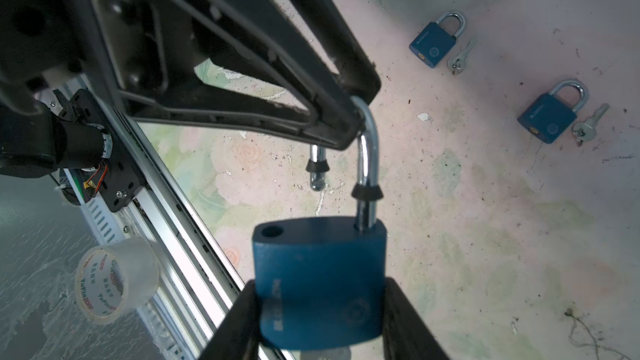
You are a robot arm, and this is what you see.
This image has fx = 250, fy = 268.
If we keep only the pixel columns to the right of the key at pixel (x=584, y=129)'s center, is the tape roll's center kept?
no
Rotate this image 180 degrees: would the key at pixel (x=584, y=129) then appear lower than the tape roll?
yes
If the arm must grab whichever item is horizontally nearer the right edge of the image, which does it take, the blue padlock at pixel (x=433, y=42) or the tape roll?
the blue padlock
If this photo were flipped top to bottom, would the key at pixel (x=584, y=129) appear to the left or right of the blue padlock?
right
